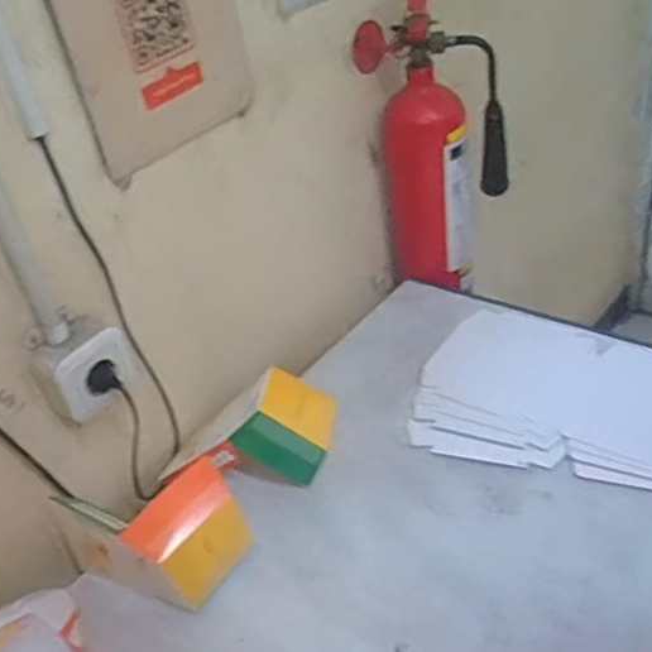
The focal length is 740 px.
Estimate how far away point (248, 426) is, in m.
0.79
